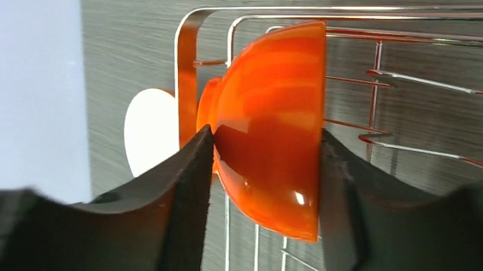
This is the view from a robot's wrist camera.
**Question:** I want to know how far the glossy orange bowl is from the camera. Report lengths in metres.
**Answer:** That's 0.134 m.

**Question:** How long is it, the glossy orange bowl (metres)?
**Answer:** My estimate is 0.082 m.

